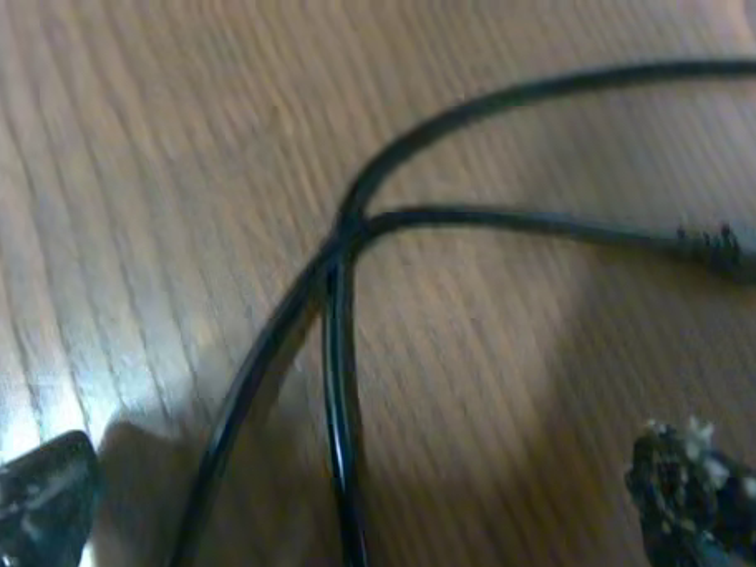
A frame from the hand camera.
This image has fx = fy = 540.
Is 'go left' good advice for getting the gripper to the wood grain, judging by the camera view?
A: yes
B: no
A
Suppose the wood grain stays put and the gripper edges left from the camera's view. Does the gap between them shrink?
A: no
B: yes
B
